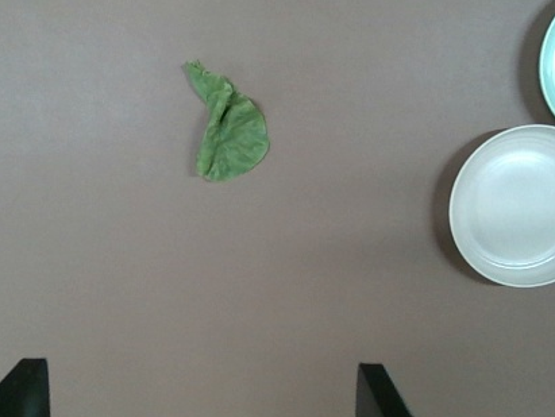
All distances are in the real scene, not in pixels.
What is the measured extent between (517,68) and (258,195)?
34.9cm

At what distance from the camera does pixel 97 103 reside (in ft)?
2.01

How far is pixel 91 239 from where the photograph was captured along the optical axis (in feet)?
2.09

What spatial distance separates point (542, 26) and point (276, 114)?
1.102ft

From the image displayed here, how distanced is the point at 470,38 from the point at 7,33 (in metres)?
0.55

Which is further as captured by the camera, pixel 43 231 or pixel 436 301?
pixel 436 301

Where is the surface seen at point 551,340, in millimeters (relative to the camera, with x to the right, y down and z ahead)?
(353, 171, 707)

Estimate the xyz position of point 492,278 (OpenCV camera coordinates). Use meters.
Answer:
(0.261, 0.085, 0.663)

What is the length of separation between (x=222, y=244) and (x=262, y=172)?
104 mm

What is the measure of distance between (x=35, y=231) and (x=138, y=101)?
8.12 inches

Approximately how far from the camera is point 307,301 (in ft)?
2.21

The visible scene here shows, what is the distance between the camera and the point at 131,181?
2.067 ft

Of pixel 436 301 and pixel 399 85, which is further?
pixel 436 301

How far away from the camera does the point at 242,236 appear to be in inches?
25.68

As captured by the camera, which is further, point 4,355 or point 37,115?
point 4,355

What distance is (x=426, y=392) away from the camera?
0.70m

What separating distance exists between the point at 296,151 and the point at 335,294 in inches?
7.40

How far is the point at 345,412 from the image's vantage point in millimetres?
699

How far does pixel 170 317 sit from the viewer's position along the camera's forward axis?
660mm

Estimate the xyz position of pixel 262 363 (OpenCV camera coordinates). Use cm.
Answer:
(-2.0, 19.9, 68.0)

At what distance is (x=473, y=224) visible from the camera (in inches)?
26.21
